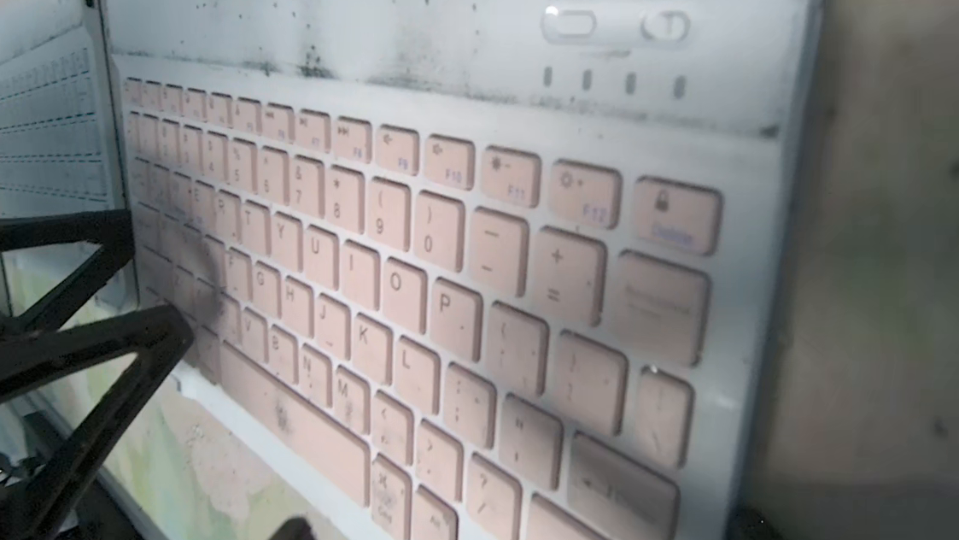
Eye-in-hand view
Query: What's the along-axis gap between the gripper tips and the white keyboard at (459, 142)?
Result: roughly 4.5 centimetres
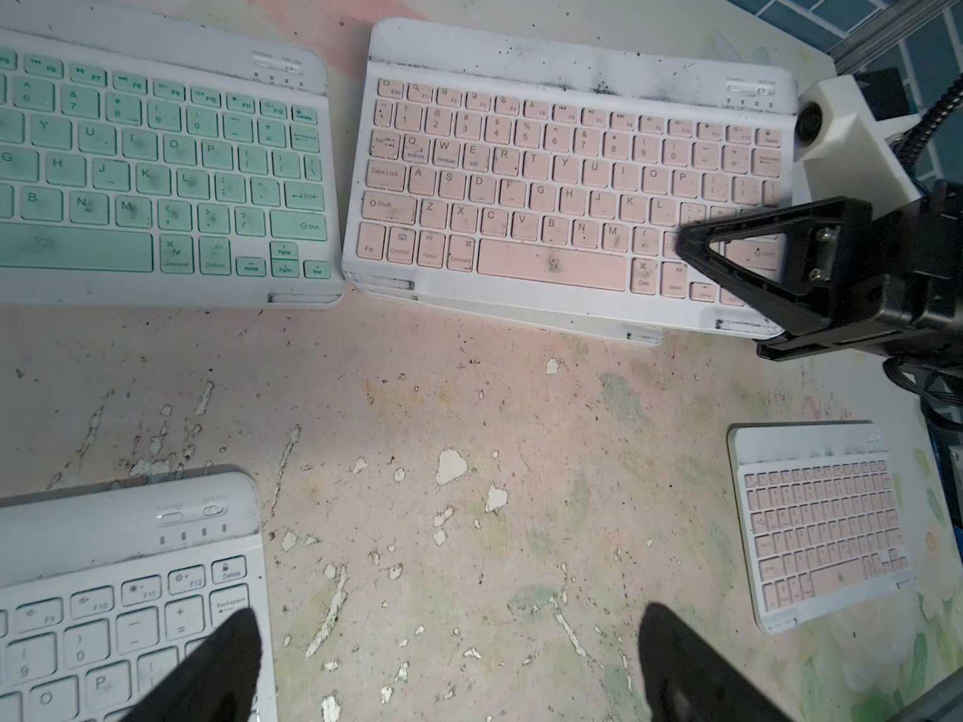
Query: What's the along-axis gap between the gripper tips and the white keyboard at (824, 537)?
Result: roughly 20.2 centimetres
